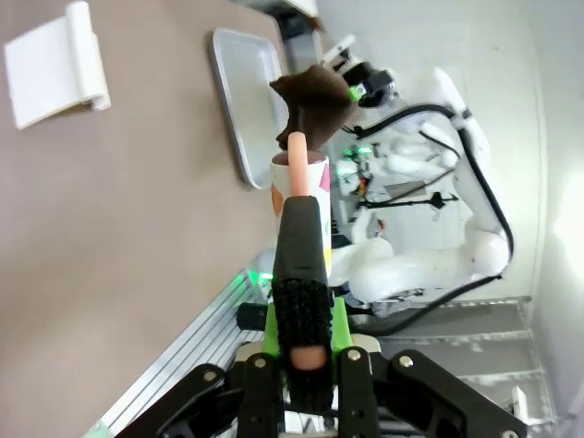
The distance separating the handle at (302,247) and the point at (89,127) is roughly 0.375m.
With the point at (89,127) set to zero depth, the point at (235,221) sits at 0.305m.
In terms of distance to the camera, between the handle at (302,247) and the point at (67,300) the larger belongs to the point at (67,300).
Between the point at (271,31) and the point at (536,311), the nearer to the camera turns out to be the point at (271,31).
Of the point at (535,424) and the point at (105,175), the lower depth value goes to the point at (105,175).
